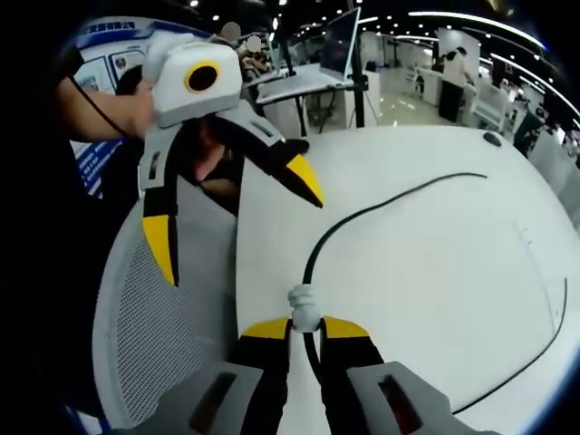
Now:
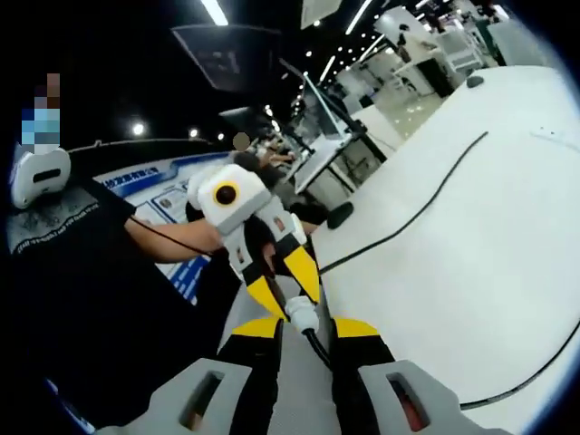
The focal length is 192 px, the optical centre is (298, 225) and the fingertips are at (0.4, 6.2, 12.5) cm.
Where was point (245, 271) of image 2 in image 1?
[149, 191]
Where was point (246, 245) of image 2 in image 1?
[167, 157]
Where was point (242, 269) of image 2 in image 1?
[147, 187]
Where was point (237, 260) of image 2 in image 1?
[148, 170]
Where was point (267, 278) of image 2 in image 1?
[170, 221]
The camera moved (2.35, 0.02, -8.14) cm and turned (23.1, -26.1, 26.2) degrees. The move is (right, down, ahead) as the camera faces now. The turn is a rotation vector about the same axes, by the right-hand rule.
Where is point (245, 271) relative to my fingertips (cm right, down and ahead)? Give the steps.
Same point in image 1: (149, 191)
Lens distortion: large, but it mostly cancels out here
Corrected for the turn = (149, 191) rotated by (-23.1, 26.1, -26.2) degrees = (268, 310)
Disparity in y = 310 - 271 = 39 px
Pixels from centre = 310 - 225 = 85 px
Depth = (focal length * move down - pixels from centre * move ahead) / disparity = (192 * 0.02 - 85 * (-8.14)) / 39 = (3.84 - (-691.9)) / 39 = 695.74 / 39 = 17.8 cm
Right of the camera ~ -5.2 cm
Down from the camera ~ 4.5 cm
Offset = (right, down, depth) - fingertips = (-5.2, 4.5, 17.8) - (0.4, 6.2, 12.5) = (-5.6, -1.7, 5.3) cm
Between the fingers? no
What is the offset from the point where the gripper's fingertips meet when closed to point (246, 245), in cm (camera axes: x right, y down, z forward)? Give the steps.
Same point in image 1: (167, 157)
Lens distortion: too large to triangulate
Depth by eye ~ 19.3 cm
Right of the camera = (x - centre x) * depth / focal length = (246 - 298) * 19.3 / 192 = -5.2 cm
Down from the camera = (y - centre y) * depth / focal length = (245 - 225) * 19.3 / 192 = 2.0 cm
Offset = (right, down, depth) - fingertips = (-5.2, 2.0, 19.3) - (0.4, 6.2, 12.5) = (-5.6, -4.2, 6.8) cm
Between the fingers? no
